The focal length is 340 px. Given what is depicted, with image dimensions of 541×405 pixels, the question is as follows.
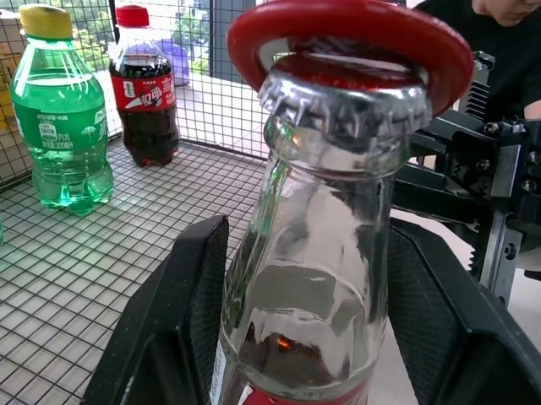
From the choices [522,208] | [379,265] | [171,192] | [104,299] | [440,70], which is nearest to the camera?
[440,70]

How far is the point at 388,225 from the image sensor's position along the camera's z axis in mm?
81

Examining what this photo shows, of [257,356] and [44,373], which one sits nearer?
[257,356]

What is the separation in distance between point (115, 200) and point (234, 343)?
276mm

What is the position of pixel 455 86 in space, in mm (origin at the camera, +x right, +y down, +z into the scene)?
(34, -22, 61)

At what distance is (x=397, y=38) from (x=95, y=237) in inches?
11.11

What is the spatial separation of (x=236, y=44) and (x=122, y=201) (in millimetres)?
295

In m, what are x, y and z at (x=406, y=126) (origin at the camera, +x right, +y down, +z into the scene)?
(0.026, -0.015, 0.064)

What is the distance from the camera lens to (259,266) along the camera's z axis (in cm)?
8.1

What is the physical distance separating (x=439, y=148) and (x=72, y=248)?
0.27m

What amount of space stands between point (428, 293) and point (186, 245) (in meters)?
0.05

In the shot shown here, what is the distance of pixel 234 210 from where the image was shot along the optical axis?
32.3 cm

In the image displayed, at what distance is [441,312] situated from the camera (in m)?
0.06

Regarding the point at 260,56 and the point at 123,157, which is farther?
the point at 123,157

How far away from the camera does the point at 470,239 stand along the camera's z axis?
13.2cm

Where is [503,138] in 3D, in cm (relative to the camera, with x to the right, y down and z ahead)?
(8.3, -2.3, 11.8)

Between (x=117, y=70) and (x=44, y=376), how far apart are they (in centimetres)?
26.1

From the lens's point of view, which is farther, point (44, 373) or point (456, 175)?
point (44, 373)

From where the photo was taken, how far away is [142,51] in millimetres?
318

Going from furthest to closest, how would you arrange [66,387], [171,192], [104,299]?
[171,192] > [104,299] > [66,387]

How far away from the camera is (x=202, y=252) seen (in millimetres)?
77

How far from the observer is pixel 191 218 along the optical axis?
1.006 feet

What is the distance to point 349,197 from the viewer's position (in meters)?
0.07
